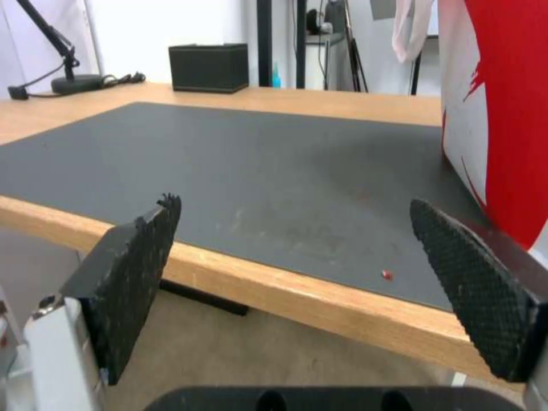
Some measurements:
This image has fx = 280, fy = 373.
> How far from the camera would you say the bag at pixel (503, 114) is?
The bag at pixel (503, 114) sits about 22.2 cm away.
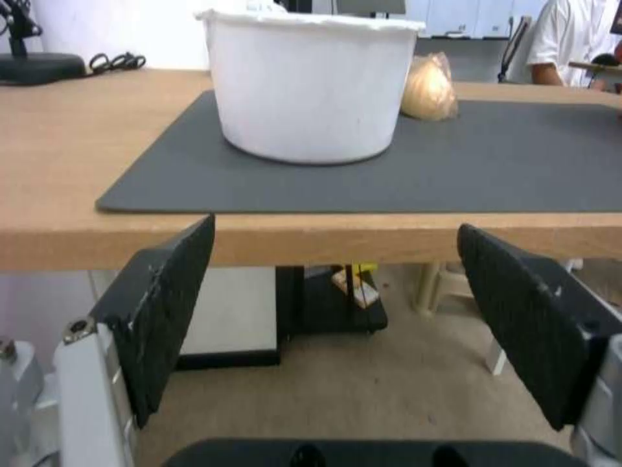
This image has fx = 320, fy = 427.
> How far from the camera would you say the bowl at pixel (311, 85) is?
The bowl at pixel (311, 85) sits about 26.3 cm away.
